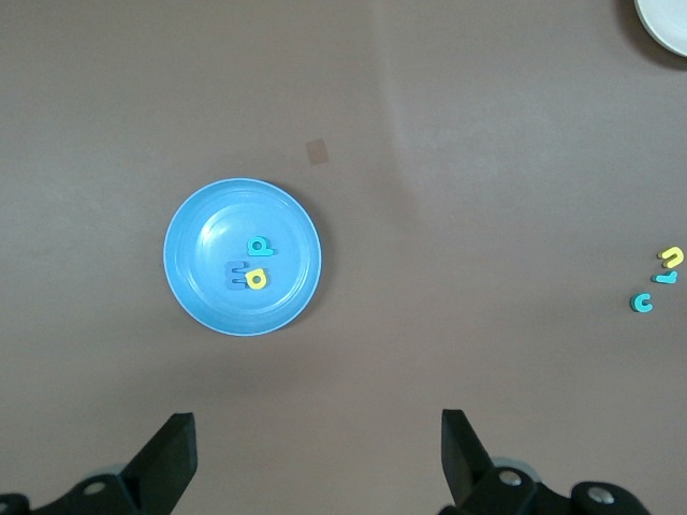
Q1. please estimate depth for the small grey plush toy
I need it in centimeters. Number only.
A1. no small grey plush toy in this image

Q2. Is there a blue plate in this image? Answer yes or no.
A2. yes

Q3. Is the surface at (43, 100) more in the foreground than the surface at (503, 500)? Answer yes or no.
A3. no

